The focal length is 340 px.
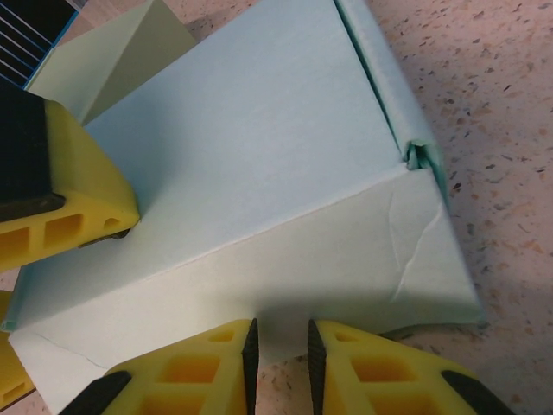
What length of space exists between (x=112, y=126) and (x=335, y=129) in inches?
4.39

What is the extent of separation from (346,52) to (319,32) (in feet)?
0.054

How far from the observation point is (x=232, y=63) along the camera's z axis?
121 millimetres

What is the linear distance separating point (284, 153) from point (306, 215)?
0.78 inches

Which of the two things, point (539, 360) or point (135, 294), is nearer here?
point (539, 360)

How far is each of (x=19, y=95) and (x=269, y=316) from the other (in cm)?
8.7

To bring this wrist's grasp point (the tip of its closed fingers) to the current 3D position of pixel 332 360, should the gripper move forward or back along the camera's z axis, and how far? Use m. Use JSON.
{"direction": "back", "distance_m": 0.026}

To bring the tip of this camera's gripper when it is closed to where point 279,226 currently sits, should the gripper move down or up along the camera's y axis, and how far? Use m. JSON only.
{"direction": "up", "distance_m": 0.031}

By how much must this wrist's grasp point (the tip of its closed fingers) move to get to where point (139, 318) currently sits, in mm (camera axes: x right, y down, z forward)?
(-42, -3, 7)

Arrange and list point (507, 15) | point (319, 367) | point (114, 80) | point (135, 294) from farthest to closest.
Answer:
1. point (114, 80)
2. point (507, 15)
3. point (135, 294)
4. point (319, 367)

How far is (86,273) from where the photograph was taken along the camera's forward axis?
0.355 feet

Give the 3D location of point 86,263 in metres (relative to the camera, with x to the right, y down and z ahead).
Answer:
(-0.063, 0.017, 0.111)

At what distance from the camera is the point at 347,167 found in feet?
0.247

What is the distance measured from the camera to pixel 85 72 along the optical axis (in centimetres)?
20.8

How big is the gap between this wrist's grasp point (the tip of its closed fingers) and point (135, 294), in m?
0.043

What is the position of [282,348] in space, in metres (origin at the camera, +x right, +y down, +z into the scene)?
(0.002, 0.040, 0.099)

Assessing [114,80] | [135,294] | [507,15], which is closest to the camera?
[135,294]

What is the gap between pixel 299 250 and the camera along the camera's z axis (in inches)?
3.18

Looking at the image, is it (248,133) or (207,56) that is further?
(207,56)

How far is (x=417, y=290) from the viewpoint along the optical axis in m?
0.082

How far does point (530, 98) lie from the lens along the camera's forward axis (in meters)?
0.102

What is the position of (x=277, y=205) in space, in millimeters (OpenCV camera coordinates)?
(0, -1, 80)

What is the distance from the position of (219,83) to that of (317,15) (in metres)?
0.040

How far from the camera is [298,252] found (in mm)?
81

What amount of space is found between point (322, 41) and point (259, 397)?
0.362ft

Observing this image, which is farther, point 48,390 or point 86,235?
point 48,390

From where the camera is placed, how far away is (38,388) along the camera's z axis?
0.123 meters
